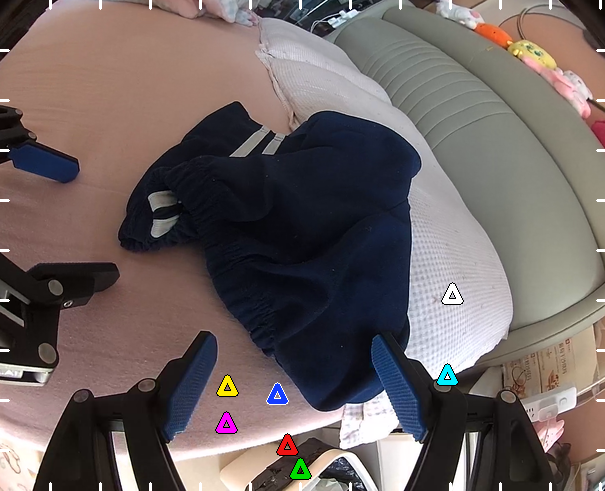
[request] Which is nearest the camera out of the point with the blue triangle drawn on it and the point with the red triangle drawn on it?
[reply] the point with the blue triangle drawn on it
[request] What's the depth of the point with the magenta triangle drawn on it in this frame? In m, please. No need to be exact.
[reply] 0.10 m
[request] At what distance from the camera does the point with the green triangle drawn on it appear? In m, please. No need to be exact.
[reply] 0.26 m
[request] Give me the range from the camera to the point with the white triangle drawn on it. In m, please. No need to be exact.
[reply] 0.19 m
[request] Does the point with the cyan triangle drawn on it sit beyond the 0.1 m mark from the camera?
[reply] yes
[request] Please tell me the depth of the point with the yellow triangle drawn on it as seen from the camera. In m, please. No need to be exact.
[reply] 0.11 m
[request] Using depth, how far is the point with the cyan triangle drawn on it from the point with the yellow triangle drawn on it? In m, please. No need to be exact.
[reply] 0.18 m
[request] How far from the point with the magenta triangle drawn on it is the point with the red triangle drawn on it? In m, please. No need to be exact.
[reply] 0.36 m
